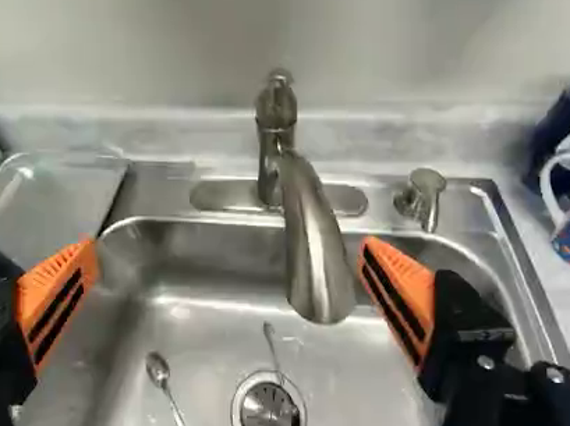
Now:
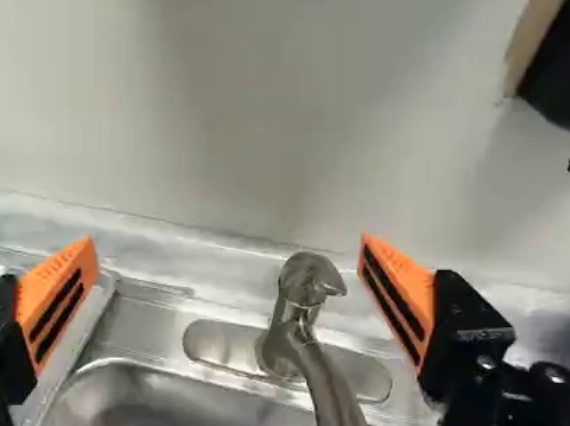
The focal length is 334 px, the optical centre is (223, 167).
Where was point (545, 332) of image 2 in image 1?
[504, 145]
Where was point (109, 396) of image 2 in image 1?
[140, 253]
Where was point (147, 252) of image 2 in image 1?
[148, 134]
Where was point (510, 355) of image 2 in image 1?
[476, 170]
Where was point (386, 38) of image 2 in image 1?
out of view
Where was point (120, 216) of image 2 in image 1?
[118, 105]
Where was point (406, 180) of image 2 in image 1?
[361, 11]
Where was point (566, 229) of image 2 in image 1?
[514, 34]
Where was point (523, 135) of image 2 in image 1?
out of view
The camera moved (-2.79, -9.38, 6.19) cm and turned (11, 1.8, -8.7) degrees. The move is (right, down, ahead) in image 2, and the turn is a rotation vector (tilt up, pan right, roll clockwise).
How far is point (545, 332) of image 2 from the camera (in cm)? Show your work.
Same point in image 1: (504, 145)
Lens distortion: too large to triangulate
Depth by eye: about 40.8 cm
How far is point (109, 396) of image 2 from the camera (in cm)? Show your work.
Same point in image 1: (140, 253)
Lens distortion: small
With the camera's turn undone = (140, 253) rotated by (-11, -1.8, 8.7) degrees = (105, 311)
Parallax in y = 311 - 396 = -85 px
Pixels from centre = 311 - 167 = 144 px
Depth = (focal length * move down - pixels from centre * move ahead) / parallax = (334 * (-9.38) - 144 * 6.19) / (-85) = (-3132.92 - 891.36) / (-85) = -4024.28 / (-85) = 47.3 cm
